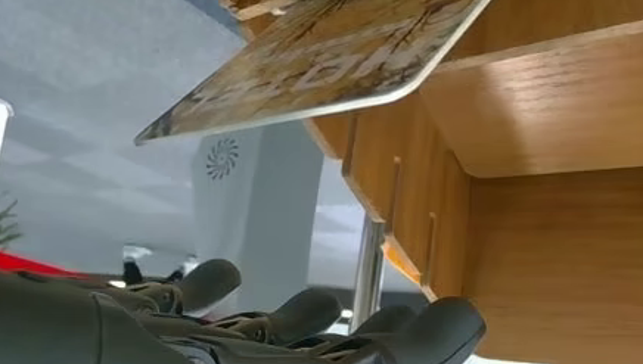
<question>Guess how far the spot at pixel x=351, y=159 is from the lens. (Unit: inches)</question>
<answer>~7.1 in</answer>
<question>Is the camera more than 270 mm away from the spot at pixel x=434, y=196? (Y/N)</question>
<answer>N</answer>
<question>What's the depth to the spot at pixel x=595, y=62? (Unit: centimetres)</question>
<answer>~17.9 cm</answer>
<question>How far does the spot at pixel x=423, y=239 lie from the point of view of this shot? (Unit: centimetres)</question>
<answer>~20.8 cm</answer>
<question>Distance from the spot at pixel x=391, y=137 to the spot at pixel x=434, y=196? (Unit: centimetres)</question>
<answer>~3.0 cm</answer>
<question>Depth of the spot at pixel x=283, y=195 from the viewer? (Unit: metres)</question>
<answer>~1.301 m</answer>
